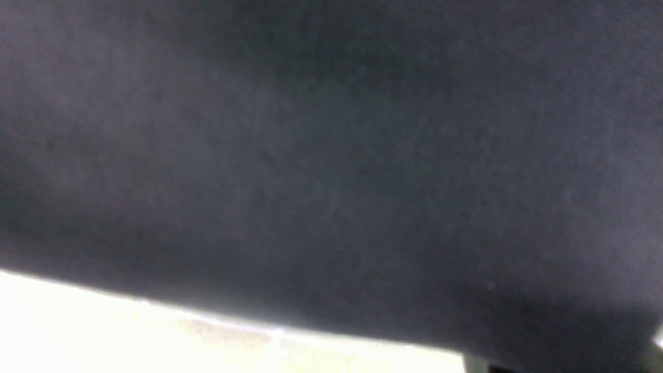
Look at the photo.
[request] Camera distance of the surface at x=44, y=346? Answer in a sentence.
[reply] The distance between the lens and the surface at x=44, y=346 is 18.0 centimeters.
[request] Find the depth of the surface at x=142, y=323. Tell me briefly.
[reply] The depth at the surface at x=142, y=323 is 16.9 centimeters.
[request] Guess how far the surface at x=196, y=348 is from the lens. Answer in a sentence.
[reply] From the viewpoint of this photo, the surface at x=196, y=348 is 17.6 centimeters away.
